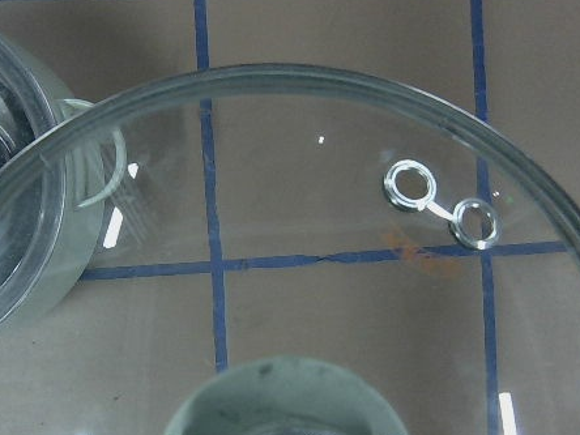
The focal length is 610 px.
**Question:** What's the depth to the spot at pixel 520,41?
**Answer:** About 54.9 cm.

**Question:** what is distance of the spot at pixel 72,20 to the camera
**Answer:** Close to 50.7 cm.

**Question:** The spot at pixel 7,143 and the spot at pixel 540,106: which one is nearer to the camera?
**Answer:** The spot at pixel 7,143, it seems.

**Question:** From the viewpoint of this shot, is the spot at pixel 188,127 under 30 cm away?
**Answer:** no

**Question:** Looking at this photo, what's the depth of the spot at pixel 21,388?
**Answer:** 49.9 cm from the camera.

